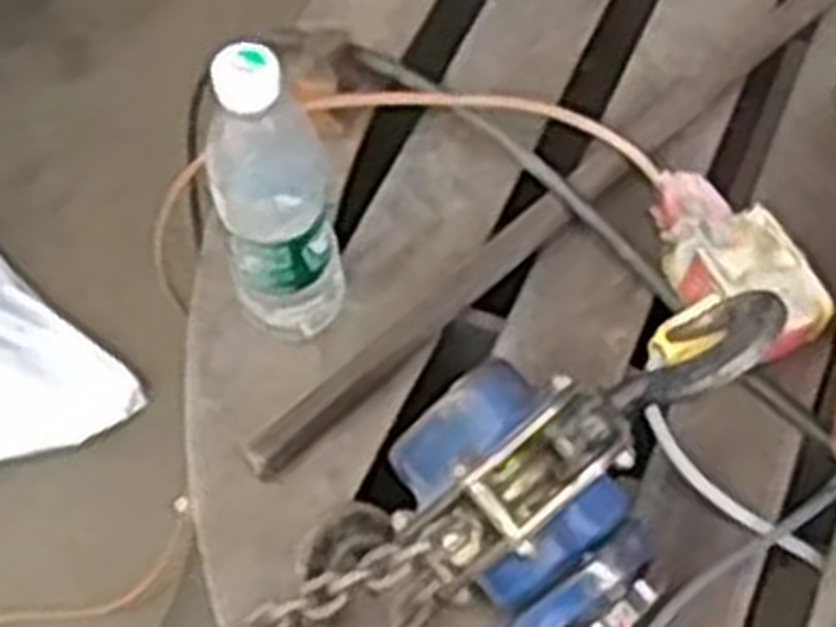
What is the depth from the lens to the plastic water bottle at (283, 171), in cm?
87.7
